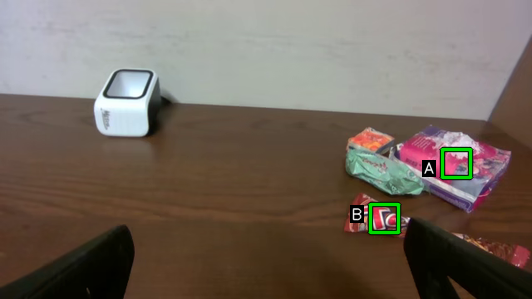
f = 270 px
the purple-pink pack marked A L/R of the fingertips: right
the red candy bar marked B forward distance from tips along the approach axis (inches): 6.8
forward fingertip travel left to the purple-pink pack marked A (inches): 9.9
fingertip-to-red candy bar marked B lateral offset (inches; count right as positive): 5.3
